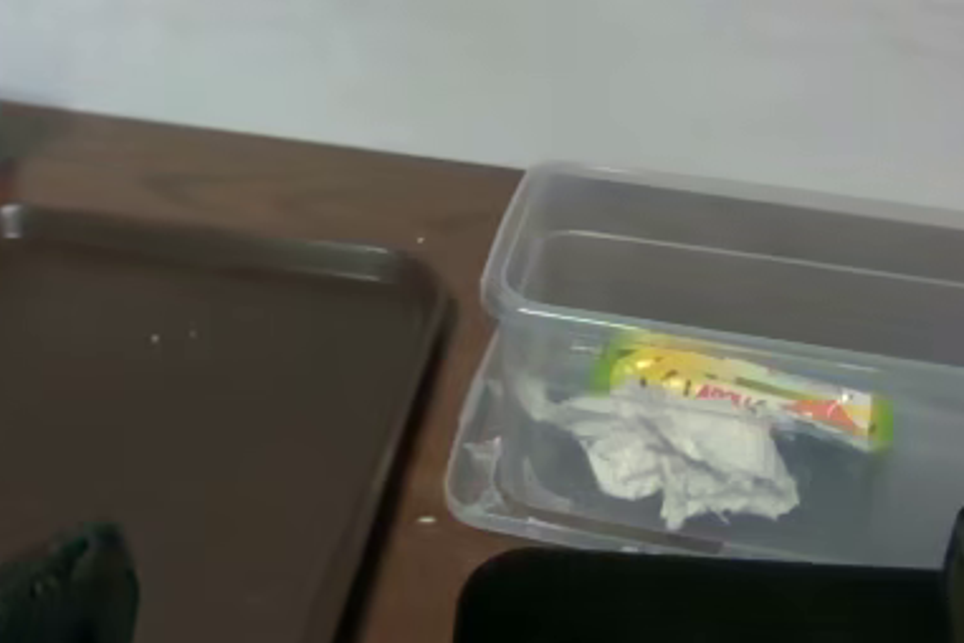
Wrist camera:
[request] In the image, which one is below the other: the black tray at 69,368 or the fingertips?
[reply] In the image, the fingertips are below the black tray at 69,368.
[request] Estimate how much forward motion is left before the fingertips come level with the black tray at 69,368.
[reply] Roughly 26 cm ahead of the tips.
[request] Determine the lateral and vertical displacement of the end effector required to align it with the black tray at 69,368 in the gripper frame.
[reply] It's 21 cm left and 12 cm down.
